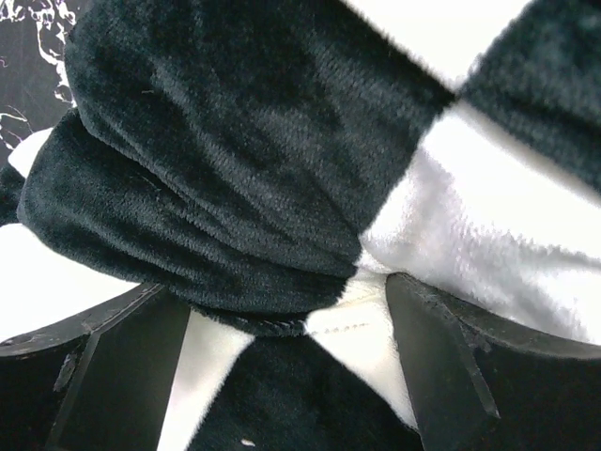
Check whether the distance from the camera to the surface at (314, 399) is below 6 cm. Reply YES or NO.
NO.
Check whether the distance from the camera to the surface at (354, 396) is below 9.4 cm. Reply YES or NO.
NO.
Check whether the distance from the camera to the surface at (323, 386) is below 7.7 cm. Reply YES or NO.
NO.
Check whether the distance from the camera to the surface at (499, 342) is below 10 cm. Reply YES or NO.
YES.
